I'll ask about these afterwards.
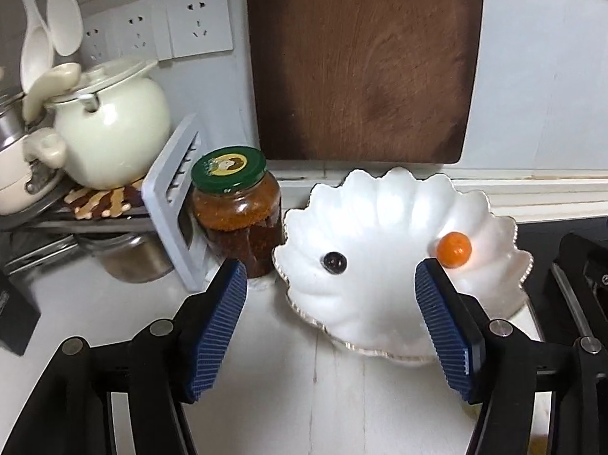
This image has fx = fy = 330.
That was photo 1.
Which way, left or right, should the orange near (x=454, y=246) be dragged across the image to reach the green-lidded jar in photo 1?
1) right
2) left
2
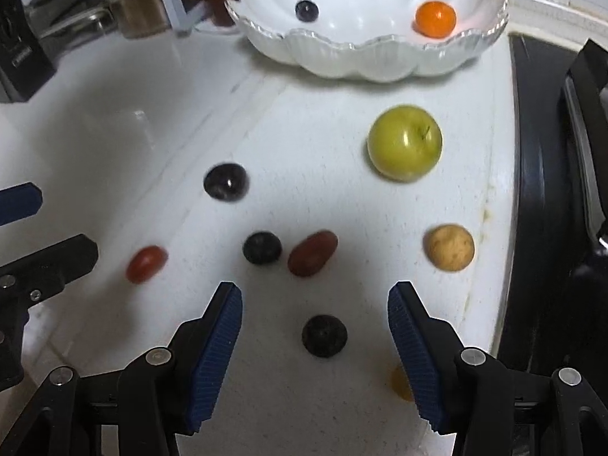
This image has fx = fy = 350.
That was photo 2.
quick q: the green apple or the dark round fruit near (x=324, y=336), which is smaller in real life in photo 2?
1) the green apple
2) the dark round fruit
2
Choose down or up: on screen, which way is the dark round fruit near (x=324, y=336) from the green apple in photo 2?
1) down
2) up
1
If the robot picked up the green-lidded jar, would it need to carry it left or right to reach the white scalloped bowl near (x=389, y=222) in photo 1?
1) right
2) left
1
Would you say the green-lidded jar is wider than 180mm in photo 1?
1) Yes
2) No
2
